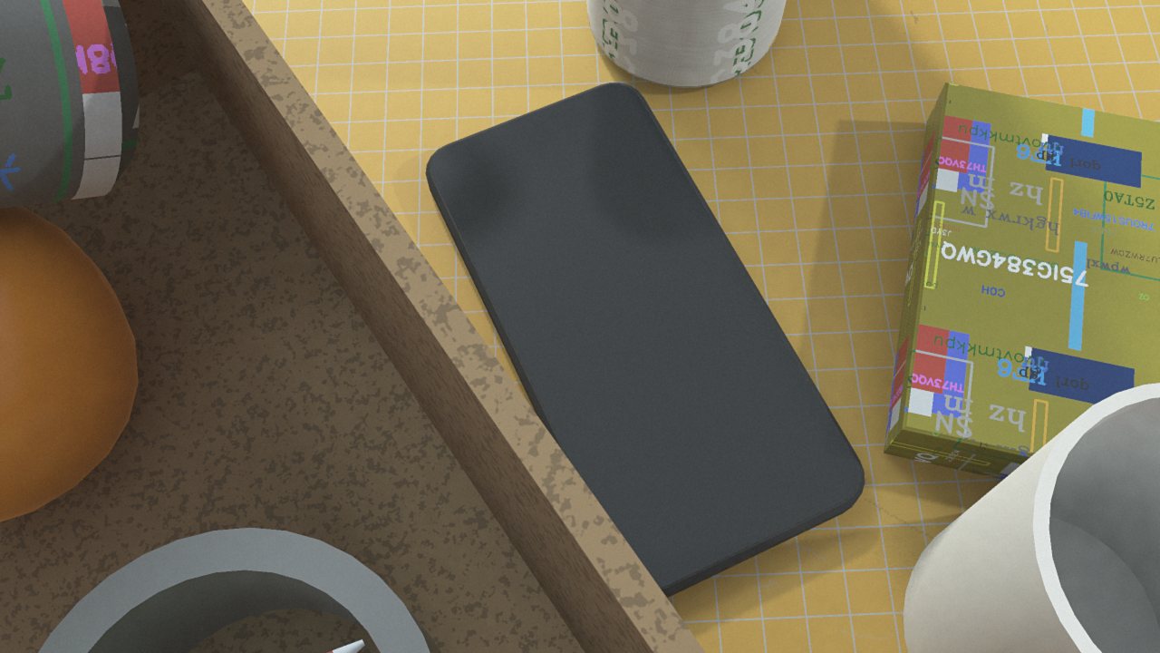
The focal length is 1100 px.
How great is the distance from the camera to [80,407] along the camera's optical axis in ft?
0.860

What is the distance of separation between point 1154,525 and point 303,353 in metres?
0.234

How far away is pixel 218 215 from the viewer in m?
0.343

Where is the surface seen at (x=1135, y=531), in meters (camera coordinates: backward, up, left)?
(-0.282, -0.052, -0.142)

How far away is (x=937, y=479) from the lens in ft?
1.015

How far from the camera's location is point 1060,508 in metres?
0.293

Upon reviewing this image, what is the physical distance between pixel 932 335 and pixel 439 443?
0.141 metres

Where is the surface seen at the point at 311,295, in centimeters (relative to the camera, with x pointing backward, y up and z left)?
(-33.2, 0.9, 8.1)

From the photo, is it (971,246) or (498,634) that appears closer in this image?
(498,634)

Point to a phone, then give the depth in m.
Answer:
(642, 335), 0.320 m

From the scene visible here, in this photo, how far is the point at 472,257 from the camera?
331 millimetres

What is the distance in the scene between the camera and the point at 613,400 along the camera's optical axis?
311 millimetres

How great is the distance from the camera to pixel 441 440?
312 mm

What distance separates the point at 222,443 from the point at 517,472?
14.3 cm

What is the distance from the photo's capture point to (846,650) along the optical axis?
29.0 centimetres

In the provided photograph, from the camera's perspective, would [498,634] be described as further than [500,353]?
No

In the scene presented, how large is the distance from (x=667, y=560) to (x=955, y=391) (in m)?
0.090

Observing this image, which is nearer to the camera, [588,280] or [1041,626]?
[1041,626]
